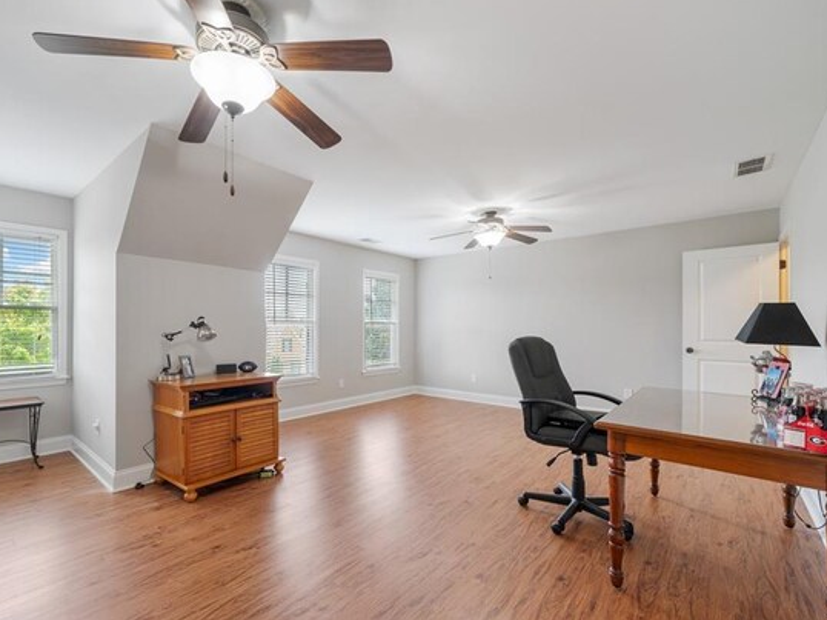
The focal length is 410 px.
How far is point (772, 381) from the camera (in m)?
2.17
